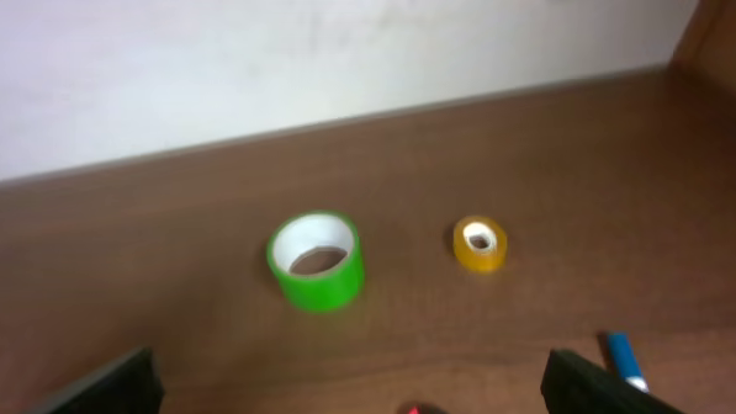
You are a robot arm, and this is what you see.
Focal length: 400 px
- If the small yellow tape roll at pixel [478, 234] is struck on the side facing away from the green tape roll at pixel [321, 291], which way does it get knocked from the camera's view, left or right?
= left
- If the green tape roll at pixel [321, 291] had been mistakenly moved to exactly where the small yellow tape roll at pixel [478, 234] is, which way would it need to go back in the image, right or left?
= left
